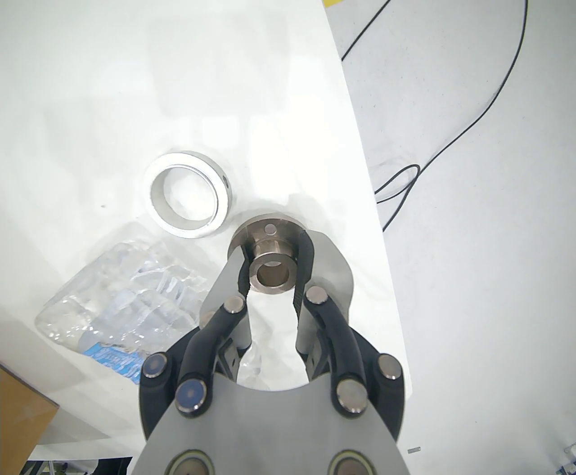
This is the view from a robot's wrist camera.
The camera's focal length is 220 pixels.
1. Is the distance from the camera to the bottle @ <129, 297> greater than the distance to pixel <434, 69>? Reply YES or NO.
NO
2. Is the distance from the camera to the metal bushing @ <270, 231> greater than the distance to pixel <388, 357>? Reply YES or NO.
YES
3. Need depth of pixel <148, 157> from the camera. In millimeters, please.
Its depth is about 122 mm.
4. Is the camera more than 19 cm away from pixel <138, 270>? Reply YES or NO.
NO
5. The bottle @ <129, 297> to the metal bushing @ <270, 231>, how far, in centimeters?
Just about 8.4 cm.
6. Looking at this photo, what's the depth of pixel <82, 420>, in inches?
11.0 in, roughly.
